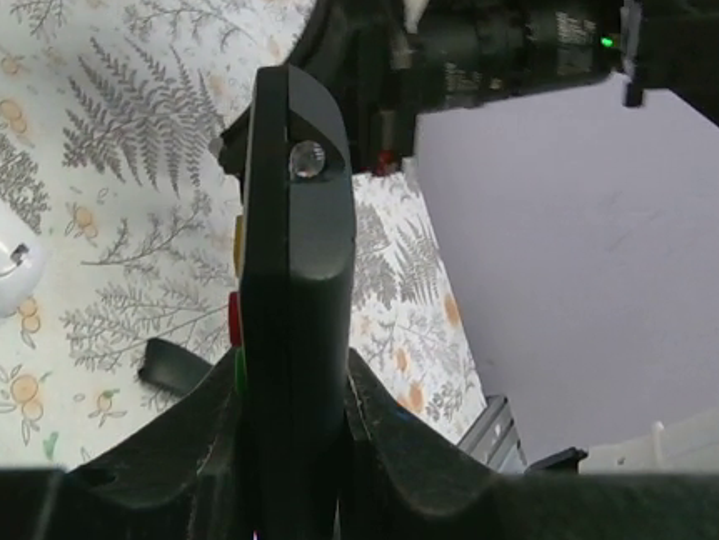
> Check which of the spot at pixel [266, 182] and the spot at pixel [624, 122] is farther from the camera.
the spot at pixel [624, 122]
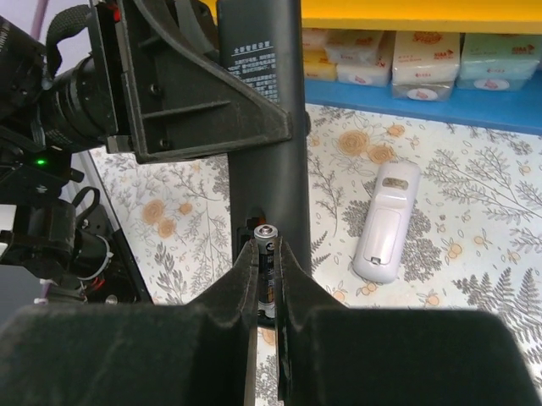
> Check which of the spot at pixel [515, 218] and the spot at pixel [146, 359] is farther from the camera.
the spot at pixel [515, 218]
